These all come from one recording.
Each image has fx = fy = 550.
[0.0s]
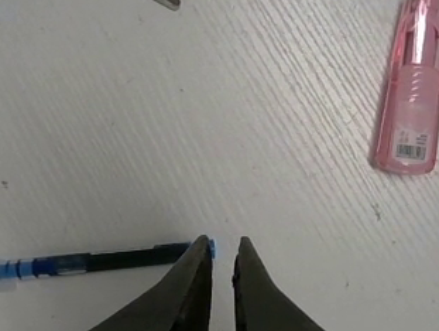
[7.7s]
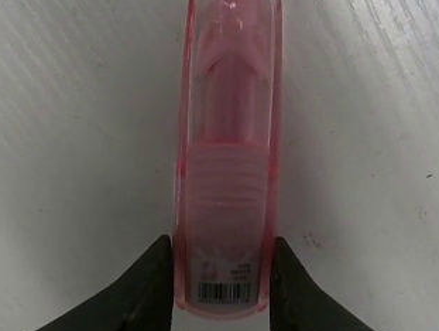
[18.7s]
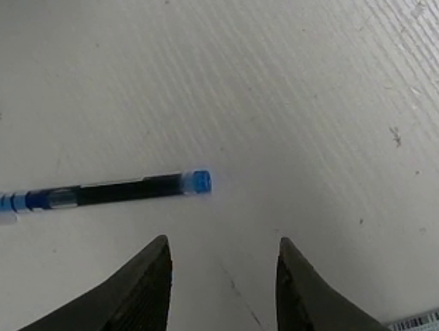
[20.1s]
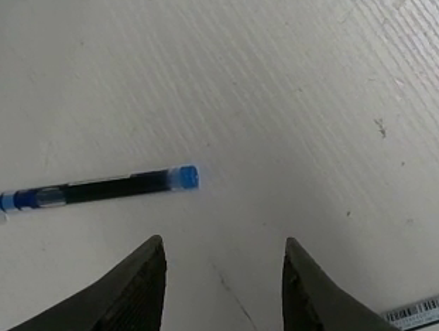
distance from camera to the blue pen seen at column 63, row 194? Roughly 9.8 inches.
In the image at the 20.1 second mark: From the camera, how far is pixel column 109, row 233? Roughly 9.9 inches.
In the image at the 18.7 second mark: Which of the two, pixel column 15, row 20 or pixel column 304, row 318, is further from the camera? Pixel column 15, row 20.
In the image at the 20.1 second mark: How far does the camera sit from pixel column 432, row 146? Roughly 8.4 inches.
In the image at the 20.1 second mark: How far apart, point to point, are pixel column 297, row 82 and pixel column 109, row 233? Roughly 4.2 inches.
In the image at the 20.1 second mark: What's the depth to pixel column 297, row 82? Roughly 8.8 inches.
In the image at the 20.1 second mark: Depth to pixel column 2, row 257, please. Roughly 10.6 inches.
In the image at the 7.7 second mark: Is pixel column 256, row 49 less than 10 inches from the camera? Yes.
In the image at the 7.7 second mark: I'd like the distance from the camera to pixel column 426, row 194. Roughly 5.5 inches.
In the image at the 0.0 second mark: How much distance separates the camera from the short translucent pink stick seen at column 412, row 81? Roughly 9.7 inches.
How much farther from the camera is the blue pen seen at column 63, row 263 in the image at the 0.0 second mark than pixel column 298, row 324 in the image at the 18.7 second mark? 6.7 inches.
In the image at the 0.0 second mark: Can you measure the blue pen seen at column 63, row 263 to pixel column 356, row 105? Roughly 6.1 inches.
